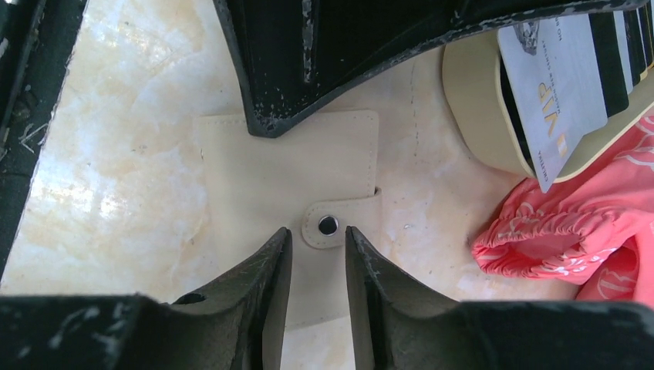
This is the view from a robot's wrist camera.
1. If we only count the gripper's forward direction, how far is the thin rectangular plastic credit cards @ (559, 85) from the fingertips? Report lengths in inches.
2.4 inches
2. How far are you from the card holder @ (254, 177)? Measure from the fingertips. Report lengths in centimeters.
3.7 centimeters
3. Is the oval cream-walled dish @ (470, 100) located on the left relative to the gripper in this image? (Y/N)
N
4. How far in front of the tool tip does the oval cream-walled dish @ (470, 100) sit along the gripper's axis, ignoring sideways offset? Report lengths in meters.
0.056 meters
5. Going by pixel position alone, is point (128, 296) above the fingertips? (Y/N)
N
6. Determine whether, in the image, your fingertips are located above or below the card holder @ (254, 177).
below
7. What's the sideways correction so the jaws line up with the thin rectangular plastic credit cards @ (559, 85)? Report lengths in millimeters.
118 millimeters right
